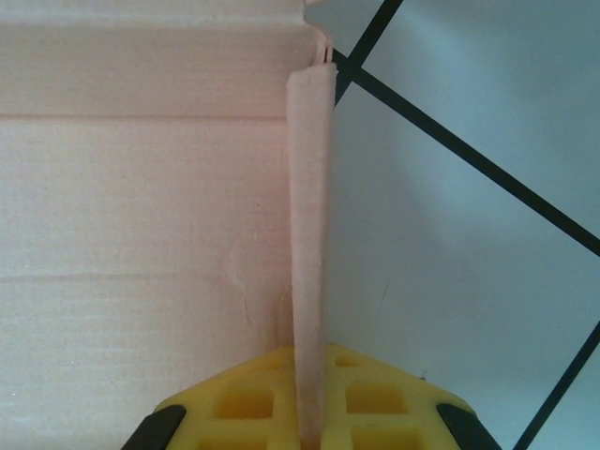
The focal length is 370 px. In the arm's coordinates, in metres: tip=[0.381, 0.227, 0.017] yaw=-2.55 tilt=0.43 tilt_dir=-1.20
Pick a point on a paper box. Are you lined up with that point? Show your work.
Paper box: at (165, 126)
Where the gripper would land: (306, 359)
Offset right in the picture ≈ -0.033 m
Offset up in the picture ≈ 0.059 m
Picture right, in the arm's axes = (cos(yaw), sin(yaw)) = (cos(-2.55), sin(-2.55)) = (-0.830, -0.558)
Picture up, in the arm's axes = (-sin(yaw), cos(yaw)) = (0.558, -0.830)
Move = offset right * picture right + offset up * picture up = -0.033 * (-0.830, -0.558) + 0.059 * (0.558, -0.830) = (0.060, -0.031) m
Goal = tip + move = (0.381, 0.227) + (0.060, -0.031) = (0.441, 0.196) m
Length of the move = sqrt(0.060^2 + (-0.031)^2) = 0.068 m
Lined up (within 0.02 m)? 0.068 >= 0.02, so no
